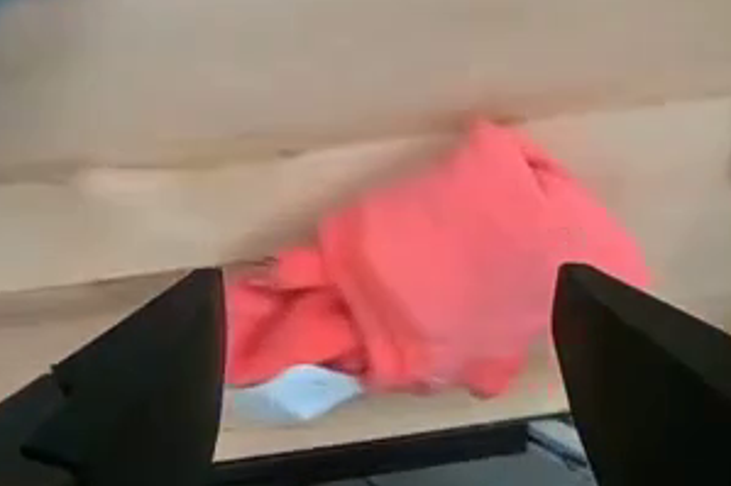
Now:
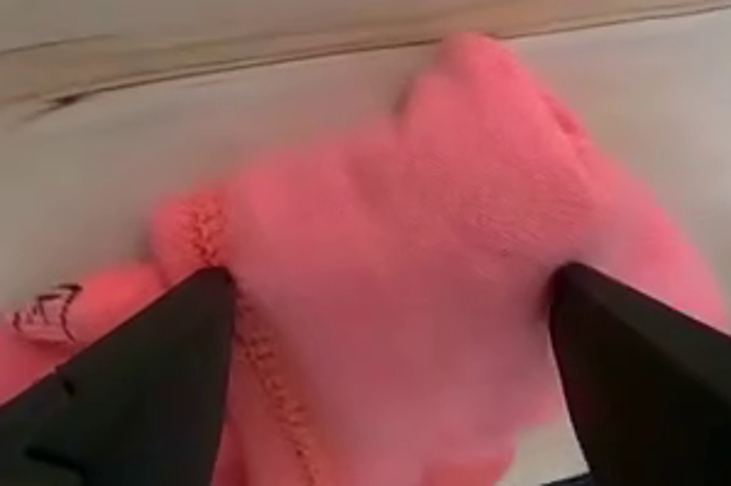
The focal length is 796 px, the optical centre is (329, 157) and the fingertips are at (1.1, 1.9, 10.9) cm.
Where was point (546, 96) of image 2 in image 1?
[534, 158]
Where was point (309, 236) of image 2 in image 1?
[399, 236]
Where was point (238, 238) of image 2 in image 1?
[361, 234]
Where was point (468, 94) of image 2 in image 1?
[481, 157]
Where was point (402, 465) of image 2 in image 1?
[453, 357]
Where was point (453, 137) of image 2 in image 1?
[474, 183]
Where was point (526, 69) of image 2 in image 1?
[522, 142]
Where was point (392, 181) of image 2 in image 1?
[447, 200]
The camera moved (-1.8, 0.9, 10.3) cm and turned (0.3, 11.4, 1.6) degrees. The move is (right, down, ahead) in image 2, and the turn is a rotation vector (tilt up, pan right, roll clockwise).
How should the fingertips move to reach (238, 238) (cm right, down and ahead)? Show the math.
In image 1: (361, 234)
Lens distortion: small, but the point shifts too little to triangulate reliably
Depth ≈ 11.3 cm
Right of the camera = (x - centre x) · depth / focal length = (238 - 329) · 11.3 / 796 = -1.3 cm
Down from the camera = (y - centre y) · depth / focal length = (238 - 157) · 11.3 / 796 = 1.1 cm
Offset = (right, down, depth) - fingertips = (-1.3, 1.1, 11.3) - (1.1, 1.9, 10.9) = (-2.4, -0.8, 0.4) cm
Between the fingers? maybe
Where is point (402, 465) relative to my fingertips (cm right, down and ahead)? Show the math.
In image 1: (453, 357)
Lens distortion: small
Without the rotation = (453, 357) rotated by (-0.3, -11.4, -1.6) degrees = (299, 358)
Parallax in y = 358 - 465 = -107 px
Pixels from centre = 358 - 157 = 201 px
Depth = (focal length · move down - pixels from centre · move ahead) / parallax = (796 · 0.9 - 201 · 10.3) / (-107) = (716.4 - 2070.3) / (-107) = -1353.9 / (-107) = 12.7 cm
Right of the camera = (x - centre x) · depth / focal length = (402 - 329) · 12.7 / 796 = 1.2 cm
Down from the camera = (y - centre y) · depth / focal length = (465 - 157) · 12.7 / 796 = 4.9 cm
Offset = (right, down, depth) - fingertips = (1.2, 4.9, 12.7) - (1.1, 1.9, 10.9) = (0.1, 3.0, 1.8) cm
Between the fingers? no
